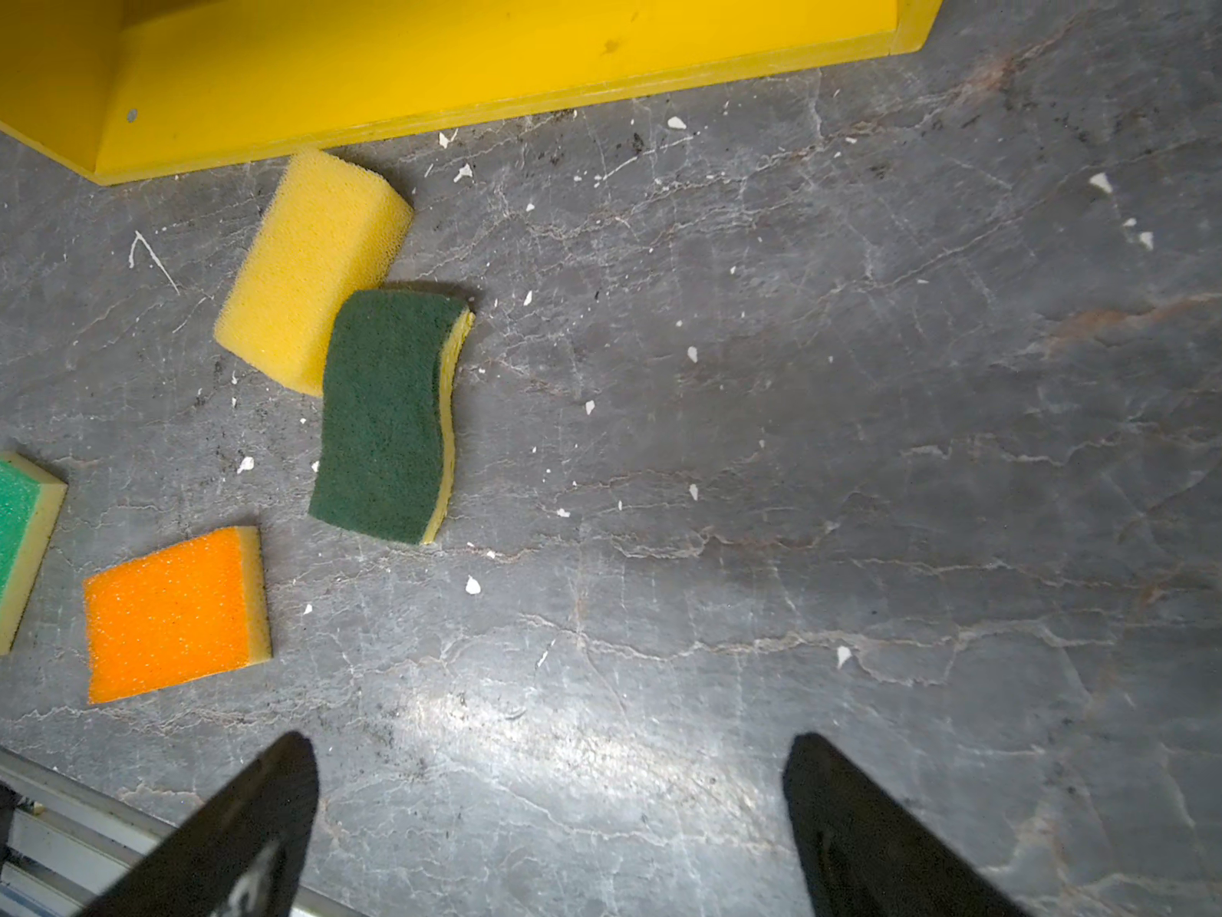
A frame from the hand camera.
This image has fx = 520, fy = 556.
To stop the dark-green sponge near x=382, y=487 from being pushed sideways into the orange sponge near x=178, y=608, which side of the dark-green sponge near x=382, y=487 should a stopper go on, right or left, as the camera sees it? left
In image pixel coordinates, with x growing rightward, does the dark-green sponge near x=382, y=487 have a smaller x value than the bright green sponge near x=14, y=493? no
In which direction, rightward or leftward from the camera, would a sideways sweep of the yellow sponge near x=336, y=222 bring it into contact with the bright green sponge near x=14, y=493? leftward
With the camera held level facing north, which way from centre lies the orange sponge near x=178, y=608, east or west? west
